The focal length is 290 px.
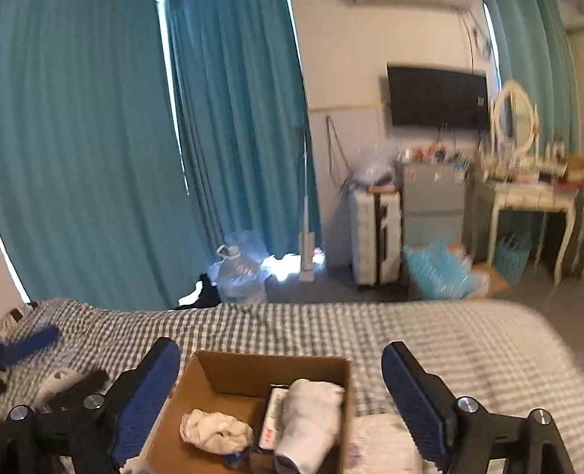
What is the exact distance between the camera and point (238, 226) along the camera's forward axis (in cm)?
228.4

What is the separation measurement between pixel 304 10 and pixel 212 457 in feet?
7.602

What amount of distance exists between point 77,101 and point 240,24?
4.281 feet

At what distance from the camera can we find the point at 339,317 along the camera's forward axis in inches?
23.24

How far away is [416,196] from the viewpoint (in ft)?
5.196

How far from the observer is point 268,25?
172.2 centimetres

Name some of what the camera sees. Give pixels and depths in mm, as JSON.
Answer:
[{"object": "floral quilt", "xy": [382, 466], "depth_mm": 285}, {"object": "dressing table", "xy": [529, 195], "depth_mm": 1356}, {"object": "checked blanket", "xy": [449, 348], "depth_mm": 439}, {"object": "suitcase", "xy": [376, 237], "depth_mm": 1701}, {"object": "rolled white cloth", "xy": [311, 424], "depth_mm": 274}, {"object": "small fridge", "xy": [435, 199], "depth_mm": 1569}]

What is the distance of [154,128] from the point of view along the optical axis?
167.9 centimetres

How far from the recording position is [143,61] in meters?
1.516

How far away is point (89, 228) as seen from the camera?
3.783 ft

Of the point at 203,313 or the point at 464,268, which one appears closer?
the point at 203,313

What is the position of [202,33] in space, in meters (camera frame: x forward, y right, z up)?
(1.778, -0.653, 1.580)

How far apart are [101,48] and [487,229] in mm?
2559

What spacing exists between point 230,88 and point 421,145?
1.390 m

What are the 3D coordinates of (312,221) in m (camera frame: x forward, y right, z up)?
(2.176, 0.153, 0.119)

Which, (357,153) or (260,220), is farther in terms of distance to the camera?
(260,220)

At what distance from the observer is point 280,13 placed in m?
1.679

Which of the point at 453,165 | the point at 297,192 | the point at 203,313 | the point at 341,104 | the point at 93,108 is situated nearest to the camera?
the point at 203,313
